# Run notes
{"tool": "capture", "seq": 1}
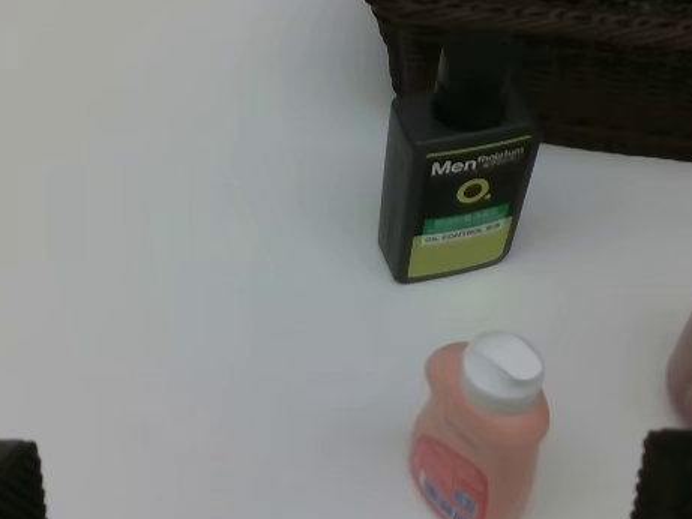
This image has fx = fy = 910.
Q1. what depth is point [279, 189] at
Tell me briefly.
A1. It's about 57.5cm away.

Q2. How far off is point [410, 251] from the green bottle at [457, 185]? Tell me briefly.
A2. I'd say 5.2cm.

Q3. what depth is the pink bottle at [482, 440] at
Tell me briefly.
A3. Estimated at 38.2cm.

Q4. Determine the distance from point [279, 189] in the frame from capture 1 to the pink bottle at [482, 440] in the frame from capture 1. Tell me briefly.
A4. About 24.7cm apart.

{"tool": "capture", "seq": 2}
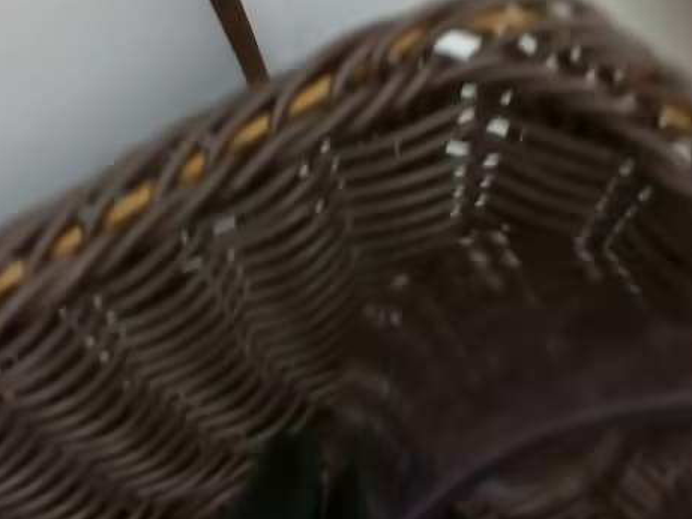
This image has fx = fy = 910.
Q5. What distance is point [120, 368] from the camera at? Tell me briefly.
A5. About 16.9cm from the camera.

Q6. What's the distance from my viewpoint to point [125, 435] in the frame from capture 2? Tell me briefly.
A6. Approximately 18.4cm.

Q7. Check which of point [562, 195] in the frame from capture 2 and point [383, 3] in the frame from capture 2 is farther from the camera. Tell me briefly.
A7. That would be point [383, 3] in the frame from capture 2.

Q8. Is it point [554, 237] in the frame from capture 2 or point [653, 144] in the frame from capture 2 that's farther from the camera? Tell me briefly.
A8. Point [554, 237] in the frame from capture 2 is more distant.

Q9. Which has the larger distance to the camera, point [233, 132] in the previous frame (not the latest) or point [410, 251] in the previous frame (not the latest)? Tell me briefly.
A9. Point [233, 132] in the previous frame (not the latest) is deeper.

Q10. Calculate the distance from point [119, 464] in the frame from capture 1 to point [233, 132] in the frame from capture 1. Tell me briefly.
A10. Roughly 24.3cm.

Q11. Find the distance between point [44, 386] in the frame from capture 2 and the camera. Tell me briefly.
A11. 16.2cm, roughly.

